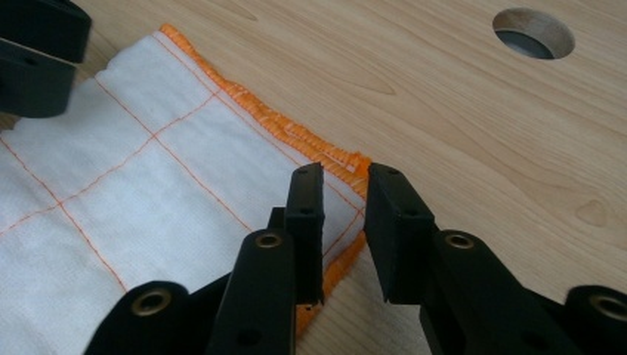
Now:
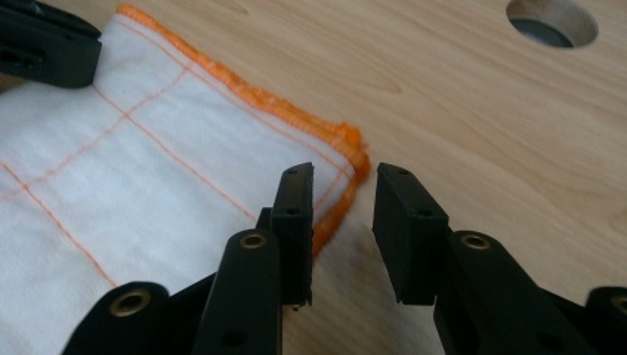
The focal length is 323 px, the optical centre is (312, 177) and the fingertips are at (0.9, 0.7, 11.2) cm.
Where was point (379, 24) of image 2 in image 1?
[376, 32]
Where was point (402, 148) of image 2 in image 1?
[395, 145]
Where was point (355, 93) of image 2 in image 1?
[354, 95]
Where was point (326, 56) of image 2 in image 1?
[327, 61]
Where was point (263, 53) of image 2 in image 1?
[271, 57]
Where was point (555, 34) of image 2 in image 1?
[537, 45]
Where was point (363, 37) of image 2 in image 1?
[361, 44]
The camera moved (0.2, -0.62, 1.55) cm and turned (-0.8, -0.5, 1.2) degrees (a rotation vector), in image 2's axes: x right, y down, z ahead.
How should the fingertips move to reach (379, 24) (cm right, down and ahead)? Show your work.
In image 1: (376, 32)
Lens distortion: small
Without the rotation = (376, 32) rotated by (0.8, 0.5, -1.2) degrees = (376, 25)
Parallax in x = 376 - 379 = -3 px, too small to triangulate
Depth by eye ≈ 17.9 cm
Right of the camera = (x - centre x) · depth / focal length = (379 - 312) · 17.9 / 323 = 3.7 cm
Down from the camera = (y - centre y) · depth / focal length = (24 - 177) · 17.9 / 323 = -8.5 cm
From the fingertips = (right, down, depth) - fingertips = (3.7, -8.5, 17.9) - (0.9, 0.7, 11.2) = (2.8, -9.2, 6.7) cm
Between the fingers? no
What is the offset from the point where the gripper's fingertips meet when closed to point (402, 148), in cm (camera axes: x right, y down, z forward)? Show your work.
In image 1: (395, 145)
Lens distortion: small
Without the rotation = (395, 145) rotated by (0.8, 0.5, -1.2) degrees = (397, 139)
Parallax in y = 139 - 148 = -9 px, too small to triangulate
Depth by eye ≈ 14.0 cm
Right of the camera = (x - centre x) · depth / focal length = (402 - 312) · 14.0 / 323 = 3.9 cm
Down from the camera = (y - centre y) · depth / focal length = (148 - 177) · 14.0 / 323 = -1.3 cm
From the fingertips = (right, down, depth) - fingertips = (3.9, -1.3, 14.0) - (0.9, 0.7, 11.2) = (3.0, -2.0, 2.8) cm
Between the fingers? no
